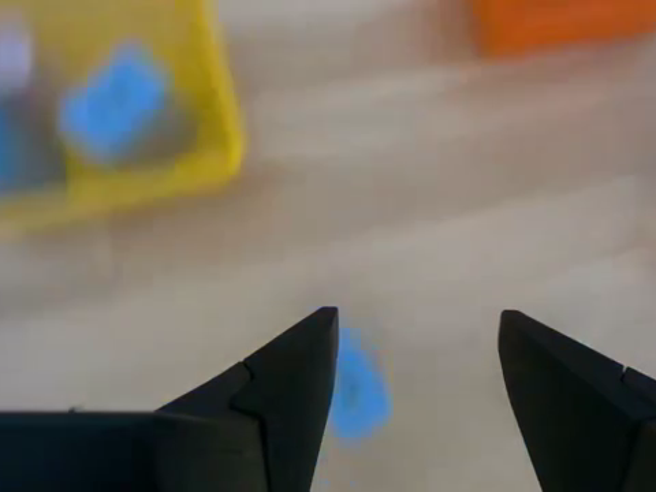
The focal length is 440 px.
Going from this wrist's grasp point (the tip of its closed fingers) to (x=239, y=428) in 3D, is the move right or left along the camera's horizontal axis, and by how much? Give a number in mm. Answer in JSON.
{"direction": "left", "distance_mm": 32}

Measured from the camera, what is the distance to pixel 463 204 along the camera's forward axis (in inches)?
10.26

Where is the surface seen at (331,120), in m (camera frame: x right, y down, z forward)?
(0.003, -0.074, 0.265)

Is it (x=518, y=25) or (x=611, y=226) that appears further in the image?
(x=611, y=226)

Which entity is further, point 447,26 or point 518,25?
point 447,26

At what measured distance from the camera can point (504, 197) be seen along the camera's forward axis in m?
0.261

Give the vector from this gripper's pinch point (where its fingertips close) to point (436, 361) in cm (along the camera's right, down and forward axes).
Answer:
(4.1, 4.7, 14.4)

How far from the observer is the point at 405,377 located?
251mm

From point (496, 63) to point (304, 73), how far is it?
4.76 inches

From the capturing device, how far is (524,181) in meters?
0.262

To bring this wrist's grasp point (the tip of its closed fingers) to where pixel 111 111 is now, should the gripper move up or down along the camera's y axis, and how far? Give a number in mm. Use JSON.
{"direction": "up", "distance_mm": 80}

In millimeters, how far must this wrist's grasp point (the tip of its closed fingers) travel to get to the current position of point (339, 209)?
159

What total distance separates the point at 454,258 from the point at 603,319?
10.1cm

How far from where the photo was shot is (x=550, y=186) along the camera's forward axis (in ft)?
0.860

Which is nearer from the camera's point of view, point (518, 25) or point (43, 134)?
point (518, 25)

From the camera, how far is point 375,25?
27.1 centimetres

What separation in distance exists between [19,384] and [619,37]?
1.357ft

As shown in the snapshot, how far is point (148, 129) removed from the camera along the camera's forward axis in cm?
22.2

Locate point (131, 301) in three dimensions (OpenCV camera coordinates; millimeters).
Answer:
(-107, 30, 254)

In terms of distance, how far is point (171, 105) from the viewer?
0.224 m

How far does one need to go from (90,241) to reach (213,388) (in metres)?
0.222

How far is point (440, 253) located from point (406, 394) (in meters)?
0.084

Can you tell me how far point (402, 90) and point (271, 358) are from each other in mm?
228

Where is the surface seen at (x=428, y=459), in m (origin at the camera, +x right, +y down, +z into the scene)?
(0.057, 0.122, 0.246)

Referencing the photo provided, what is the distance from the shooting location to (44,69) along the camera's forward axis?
25.8 centimetres
